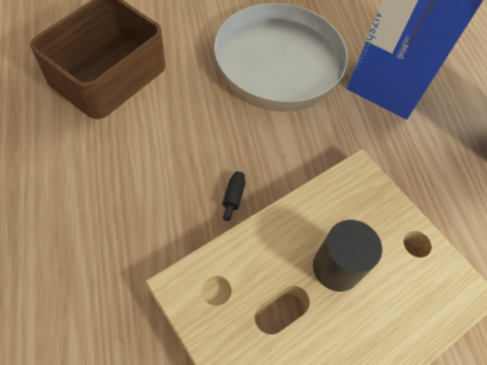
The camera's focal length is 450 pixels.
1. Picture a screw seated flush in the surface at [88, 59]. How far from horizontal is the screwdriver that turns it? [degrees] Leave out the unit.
90
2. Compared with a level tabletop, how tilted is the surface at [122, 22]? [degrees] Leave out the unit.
90
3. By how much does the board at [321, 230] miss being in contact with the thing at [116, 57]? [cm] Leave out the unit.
13.6
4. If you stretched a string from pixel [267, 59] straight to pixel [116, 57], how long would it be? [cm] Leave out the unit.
12.6
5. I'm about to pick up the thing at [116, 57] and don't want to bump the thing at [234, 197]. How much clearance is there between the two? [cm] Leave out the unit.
10.8
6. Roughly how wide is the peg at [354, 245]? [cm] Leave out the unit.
3.1
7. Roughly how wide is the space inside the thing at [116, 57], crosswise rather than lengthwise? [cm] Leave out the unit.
5.9
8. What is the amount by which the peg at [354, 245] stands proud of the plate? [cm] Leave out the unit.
3.8
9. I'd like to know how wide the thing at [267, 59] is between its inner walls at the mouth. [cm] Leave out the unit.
10.8
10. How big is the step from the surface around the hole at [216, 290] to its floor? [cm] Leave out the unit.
0.8
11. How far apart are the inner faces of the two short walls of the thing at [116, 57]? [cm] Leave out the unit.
7.5
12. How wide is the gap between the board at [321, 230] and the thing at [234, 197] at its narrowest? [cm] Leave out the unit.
1.0
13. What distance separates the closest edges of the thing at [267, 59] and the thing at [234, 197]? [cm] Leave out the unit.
6.4
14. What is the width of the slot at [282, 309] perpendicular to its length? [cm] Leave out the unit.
1.9
